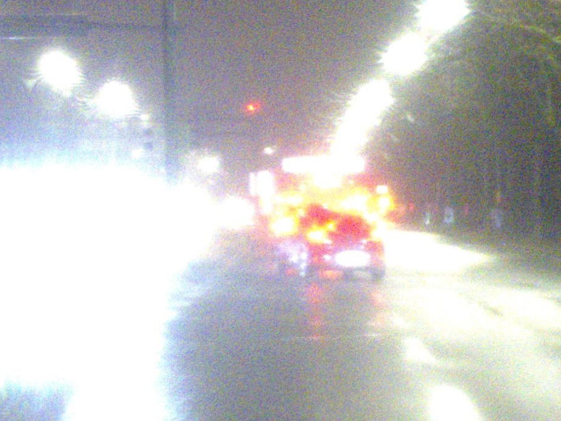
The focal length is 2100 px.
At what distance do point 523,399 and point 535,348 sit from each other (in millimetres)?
5231

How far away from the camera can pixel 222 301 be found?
42.3 m

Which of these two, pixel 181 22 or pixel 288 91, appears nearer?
pixel 288 91

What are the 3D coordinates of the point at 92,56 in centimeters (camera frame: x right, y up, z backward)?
(-373, 304, -4194)

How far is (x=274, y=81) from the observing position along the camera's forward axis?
42129 mm

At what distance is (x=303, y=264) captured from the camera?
138ft

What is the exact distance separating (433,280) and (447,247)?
72cm

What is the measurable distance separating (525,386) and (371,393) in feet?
5.01

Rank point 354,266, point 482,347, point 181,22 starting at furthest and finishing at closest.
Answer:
point 181,22 > point 354,266 > point 482,347

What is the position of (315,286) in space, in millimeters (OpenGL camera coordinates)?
(700, -1525, -42176)

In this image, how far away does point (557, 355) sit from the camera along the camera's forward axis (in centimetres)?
2127

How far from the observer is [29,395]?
15.5 m

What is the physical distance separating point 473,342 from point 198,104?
20548 mm

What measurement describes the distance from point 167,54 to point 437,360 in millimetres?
23071

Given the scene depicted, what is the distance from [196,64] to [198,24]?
794mm

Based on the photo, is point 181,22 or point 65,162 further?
point 181,22

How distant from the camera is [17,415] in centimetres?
1417

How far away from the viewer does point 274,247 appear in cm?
4235

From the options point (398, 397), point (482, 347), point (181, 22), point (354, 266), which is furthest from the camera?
point (181, 22)

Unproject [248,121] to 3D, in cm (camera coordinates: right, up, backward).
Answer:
(-64, 177, -4224)

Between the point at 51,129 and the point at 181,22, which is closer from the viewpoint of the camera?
the point at 51,129

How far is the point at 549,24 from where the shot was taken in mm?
57236

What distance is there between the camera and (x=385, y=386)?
17.8 metres
